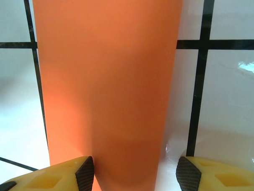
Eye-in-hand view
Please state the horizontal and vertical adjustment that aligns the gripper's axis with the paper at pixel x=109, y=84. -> The sideways and vertical offset from the gripper's axis to the paper at pixel x=109, y=84 is 2 cm to the left and 4 cm up.
